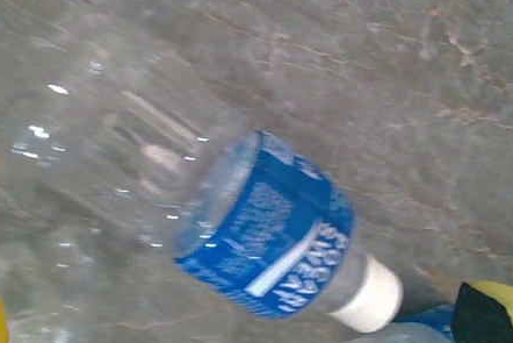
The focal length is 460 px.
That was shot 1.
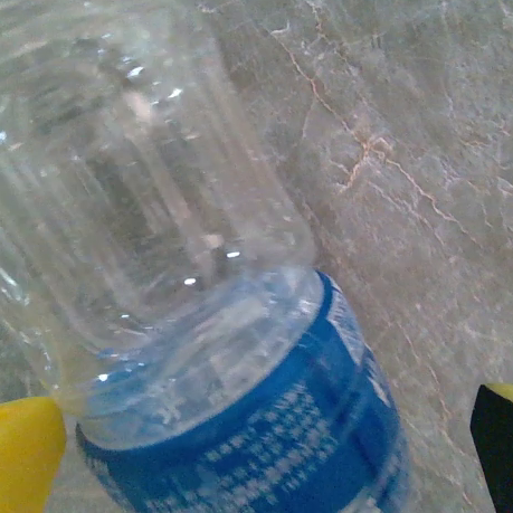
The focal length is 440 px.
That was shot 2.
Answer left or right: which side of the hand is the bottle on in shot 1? left
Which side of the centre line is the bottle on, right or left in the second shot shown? left
